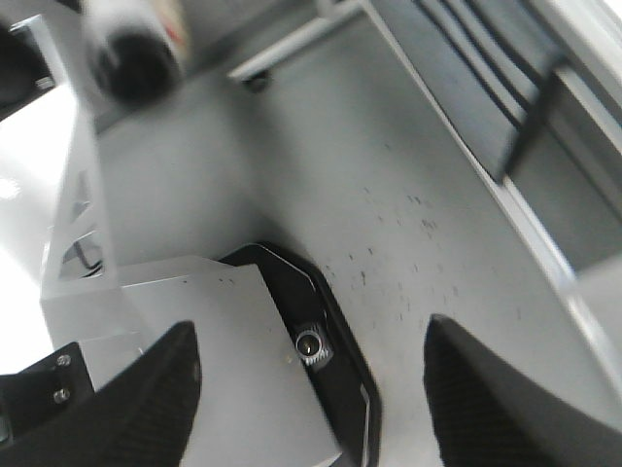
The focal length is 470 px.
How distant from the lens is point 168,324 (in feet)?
2.03

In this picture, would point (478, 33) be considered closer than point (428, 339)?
No

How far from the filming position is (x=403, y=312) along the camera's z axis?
1.01 m

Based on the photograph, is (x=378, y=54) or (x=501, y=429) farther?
(x=378, y=54)

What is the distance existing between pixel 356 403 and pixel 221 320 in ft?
1.09

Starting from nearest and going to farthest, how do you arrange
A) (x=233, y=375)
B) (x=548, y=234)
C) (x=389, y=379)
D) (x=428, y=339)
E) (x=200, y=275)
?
(x=428, y=339) → (x=548, y=234) → (x=233, y=375) → (x=200, y=275) → (x=389, y=379)

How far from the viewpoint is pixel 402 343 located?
1.00 metres

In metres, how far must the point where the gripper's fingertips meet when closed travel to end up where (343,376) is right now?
0.82

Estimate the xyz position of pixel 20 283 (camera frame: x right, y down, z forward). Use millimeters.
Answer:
(-288, 59, 471)

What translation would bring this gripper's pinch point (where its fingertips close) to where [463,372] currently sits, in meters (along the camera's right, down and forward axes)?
(0.028, -0.003, -0.026)

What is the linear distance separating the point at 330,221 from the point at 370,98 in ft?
1.01

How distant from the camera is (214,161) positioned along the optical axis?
1.18 metres

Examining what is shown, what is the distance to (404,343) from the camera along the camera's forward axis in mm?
1001

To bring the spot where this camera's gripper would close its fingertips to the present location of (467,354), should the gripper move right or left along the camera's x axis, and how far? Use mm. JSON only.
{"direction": "right", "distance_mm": 29}

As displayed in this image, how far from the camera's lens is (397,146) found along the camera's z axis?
1.09 metres

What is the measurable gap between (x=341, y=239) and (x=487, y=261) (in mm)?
313

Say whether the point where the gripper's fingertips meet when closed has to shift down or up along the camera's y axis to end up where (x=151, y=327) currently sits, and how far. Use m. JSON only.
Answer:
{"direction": "down", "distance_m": 0.096}

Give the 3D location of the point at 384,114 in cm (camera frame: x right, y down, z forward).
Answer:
(16.2, -25.4, 111.2)

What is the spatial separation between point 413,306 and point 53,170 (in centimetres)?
76.3

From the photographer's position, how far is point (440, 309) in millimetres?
1002

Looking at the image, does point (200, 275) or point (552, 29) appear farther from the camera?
point (200, 275)

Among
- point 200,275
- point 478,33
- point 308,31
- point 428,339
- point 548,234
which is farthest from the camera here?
point 308,31

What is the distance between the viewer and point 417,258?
1034mm

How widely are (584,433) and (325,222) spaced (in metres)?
1.02

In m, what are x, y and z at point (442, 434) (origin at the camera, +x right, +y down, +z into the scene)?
(0.027, 0.045, 0.102)

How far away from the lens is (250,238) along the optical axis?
1.12 meters

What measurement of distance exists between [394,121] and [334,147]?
0.490 feet
